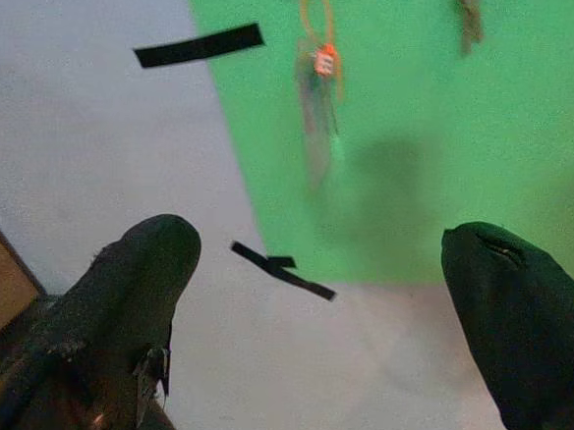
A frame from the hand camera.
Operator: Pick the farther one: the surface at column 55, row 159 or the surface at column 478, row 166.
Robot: surface at column 55, row 159
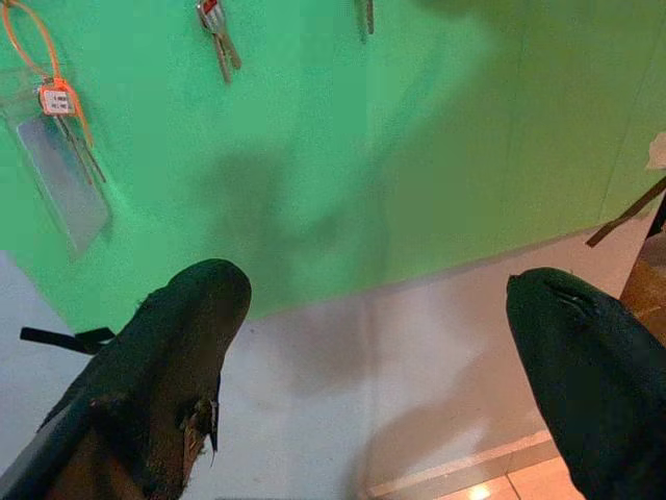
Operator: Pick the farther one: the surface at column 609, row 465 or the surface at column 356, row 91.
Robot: surface at column 356, row 91
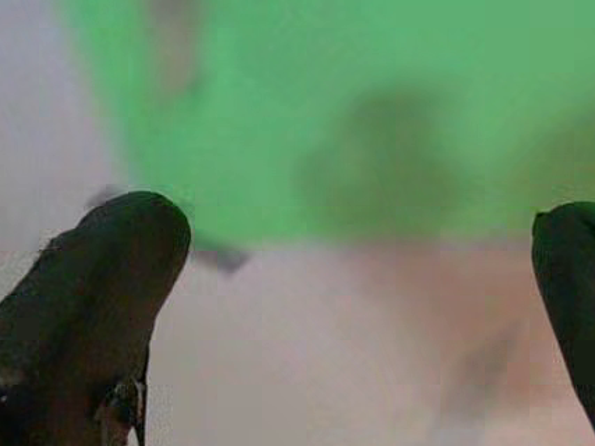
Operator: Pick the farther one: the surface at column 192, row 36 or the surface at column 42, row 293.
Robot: surface at column 192, row 36
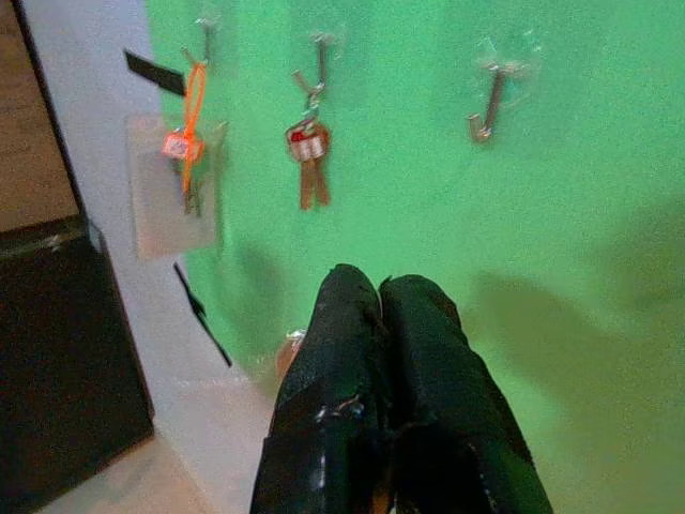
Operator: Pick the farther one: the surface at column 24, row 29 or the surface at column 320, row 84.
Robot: surface at column 24, row 29
